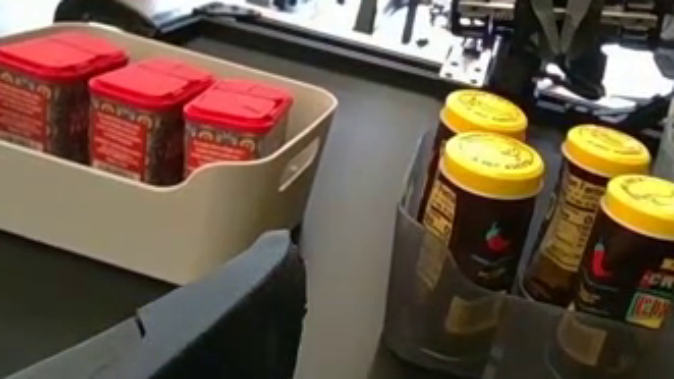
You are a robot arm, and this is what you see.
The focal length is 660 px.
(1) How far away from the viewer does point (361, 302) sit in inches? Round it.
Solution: 16
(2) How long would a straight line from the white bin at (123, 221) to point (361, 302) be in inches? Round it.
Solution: 6
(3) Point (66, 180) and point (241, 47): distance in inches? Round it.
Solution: 19
